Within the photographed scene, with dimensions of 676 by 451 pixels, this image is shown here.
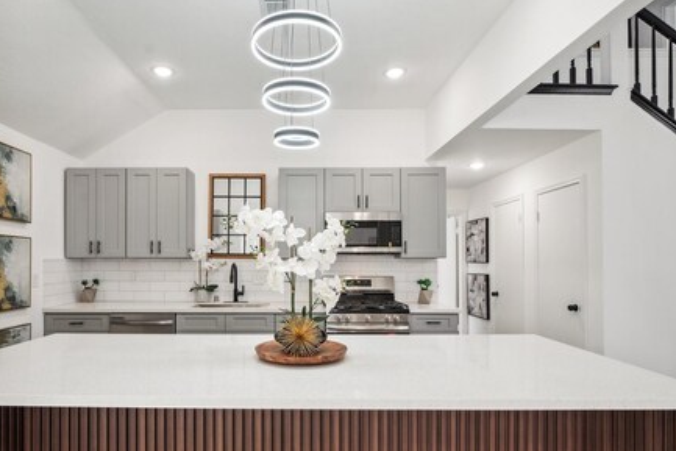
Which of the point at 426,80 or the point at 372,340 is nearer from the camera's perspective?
the point at 372,340

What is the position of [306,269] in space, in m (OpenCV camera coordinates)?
(-0.12, 0.16, 1.59)

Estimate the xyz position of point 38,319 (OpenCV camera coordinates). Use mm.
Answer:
(-2655, 828, 3595)

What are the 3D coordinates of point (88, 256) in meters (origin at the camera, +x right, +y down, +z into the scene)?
(-2.44, 0.31, 4.05)

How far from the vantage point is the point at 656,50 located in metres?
3.98

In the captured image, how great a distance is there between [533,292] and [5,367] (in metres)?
4.44

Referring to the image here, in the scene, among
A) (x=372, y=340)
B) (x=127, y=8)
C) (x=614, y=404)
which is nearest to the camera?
(x=614, y=404)

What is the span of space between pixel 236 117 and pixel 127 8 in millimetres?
1962

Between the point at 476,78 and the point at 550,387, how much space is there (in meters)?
2.49

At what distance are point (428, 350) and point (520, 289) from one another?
3.34 meters

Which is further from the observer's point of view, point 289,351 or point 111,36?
point 111,36

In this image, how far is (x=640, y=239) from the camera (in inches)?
137

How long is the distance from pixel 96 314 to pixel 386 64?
328 centimetres

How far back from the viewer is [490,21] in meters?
3.03

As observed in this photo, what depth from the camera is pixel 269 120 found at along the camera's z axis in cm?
470

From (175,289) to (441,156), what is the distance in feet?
9.94

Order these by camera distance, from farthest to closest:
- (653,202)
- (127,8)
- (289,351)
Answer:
(653,202) > (127,8) > (289,351)

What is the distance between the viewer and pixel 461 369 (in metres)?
1.61

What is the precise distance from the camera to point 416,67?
375 cm

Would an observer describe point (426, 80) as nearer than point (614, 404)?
No

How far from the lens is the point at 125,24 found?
289cm

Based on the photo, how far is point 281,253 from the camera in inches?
166

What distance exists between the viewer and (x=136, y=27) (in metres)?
2.93
